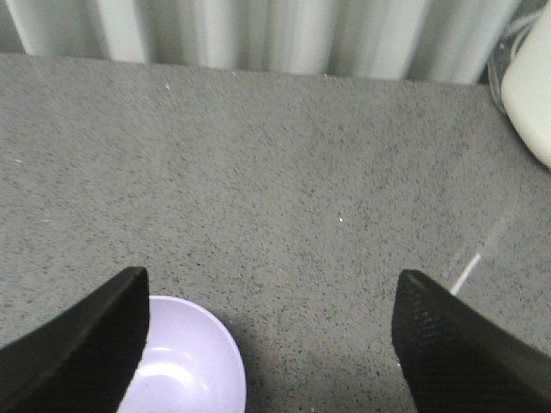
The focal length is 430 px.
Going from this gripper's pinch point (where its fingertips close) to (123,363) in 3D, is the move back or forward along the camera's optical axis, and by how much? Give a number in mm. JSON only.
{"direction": "back", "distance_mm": 21}

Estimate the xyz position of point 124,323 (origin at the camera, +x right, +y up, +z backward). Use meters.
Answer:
(-0.034, -0.030, -0.098)

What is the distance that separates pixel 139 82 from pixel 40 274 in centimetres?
29.8

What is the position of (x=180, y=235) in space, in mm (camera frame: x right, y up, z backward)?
(-93, -42, -419)

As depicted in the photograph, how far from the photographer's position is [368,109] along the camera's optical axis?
57.0 cm

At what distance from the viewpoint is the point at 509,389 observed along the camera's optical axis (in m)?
0.067

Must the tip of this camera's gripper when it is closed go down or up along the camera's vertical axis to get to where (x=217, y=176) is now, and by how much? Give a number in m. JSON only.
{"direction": "up", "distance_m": 0.048}

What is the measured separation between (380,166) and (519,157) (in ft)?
0.568

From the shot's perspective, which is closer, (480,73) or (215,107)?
(215,107)

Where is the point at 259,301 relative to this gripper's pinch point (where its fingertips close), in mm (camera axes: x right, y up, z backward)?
(-14, -67, -259)

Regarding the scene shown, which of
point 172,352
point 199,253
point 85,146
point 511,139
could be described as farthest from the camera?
point 511,139

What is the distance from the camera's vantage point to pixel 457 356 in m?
0.085

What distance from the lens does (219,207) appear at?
1.459 feet

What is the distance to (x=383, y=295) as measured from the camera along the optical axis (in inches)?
15.46

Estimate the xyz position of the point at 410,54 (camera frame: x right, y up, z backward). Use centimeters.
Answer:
(18.7, 19.2, -59.5)

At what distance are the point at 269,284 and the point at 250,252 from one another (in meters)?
0.038

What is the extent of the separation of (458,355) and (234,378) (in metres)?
0.230

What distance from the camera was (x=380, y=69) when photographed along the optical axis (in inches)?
24.59

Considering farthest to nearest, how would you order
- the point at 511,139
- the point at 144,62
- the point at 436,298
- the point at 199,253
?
the point at 144,62 > the point at 511,139 > the point at 199,253 > the point at 436,298

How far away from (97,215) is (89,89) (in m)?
0.217

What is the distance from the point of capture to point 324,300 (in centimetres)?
38.5

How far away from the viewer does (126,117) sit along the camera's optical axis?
532 mm

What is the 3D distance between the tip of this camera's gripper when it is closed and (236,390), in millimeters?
189

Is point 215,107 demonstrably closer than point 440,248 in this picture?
No

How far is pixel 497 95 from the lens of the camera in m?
0.572

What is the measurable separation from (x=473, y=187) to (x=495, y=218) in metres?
0.045

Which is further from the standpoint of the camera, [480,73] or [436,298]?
[480,73]
